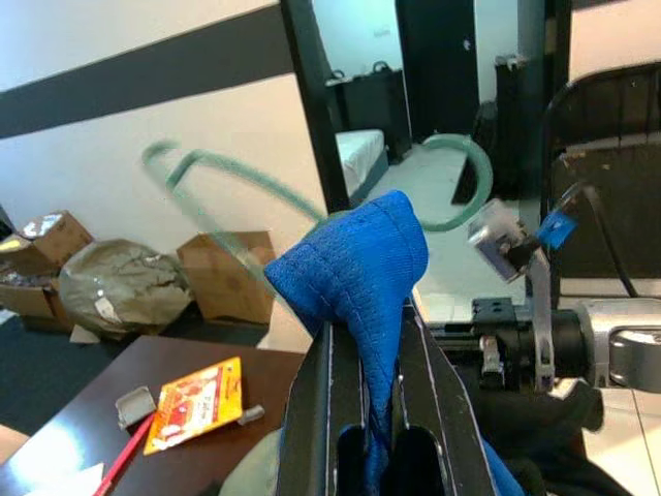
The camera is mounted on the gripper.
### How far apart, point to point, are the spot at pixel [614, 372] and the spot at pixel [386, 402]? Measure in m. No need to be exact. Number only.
0.29

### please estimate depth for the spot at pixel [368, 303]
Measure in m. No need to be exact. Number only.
0.08

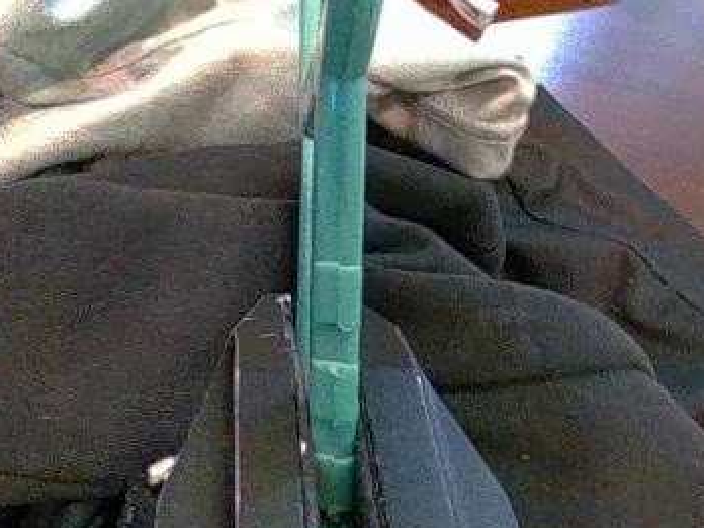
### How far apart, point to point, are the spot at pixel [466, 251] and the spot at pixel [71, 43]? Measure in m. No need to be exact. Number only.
0.11

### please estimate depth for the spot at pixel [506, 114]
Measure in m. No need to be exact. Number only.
0.21

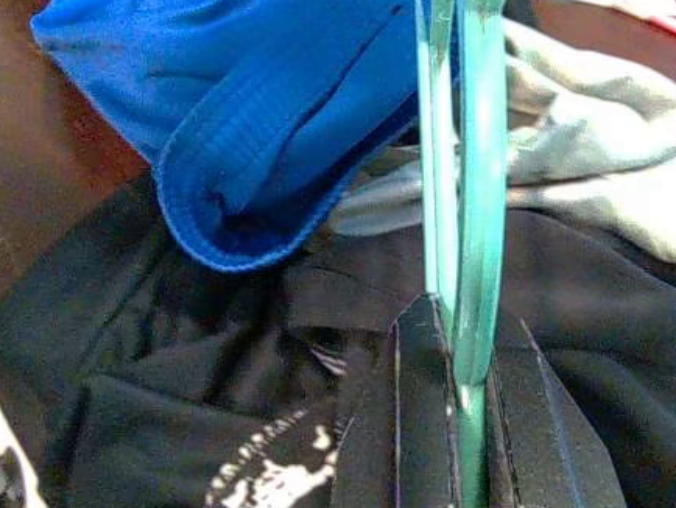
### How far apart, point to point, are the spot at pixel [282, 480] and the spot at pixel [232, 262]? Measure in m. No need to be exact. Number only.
0.08

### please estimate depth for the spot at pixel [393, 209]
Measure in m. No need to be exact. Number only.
0.26

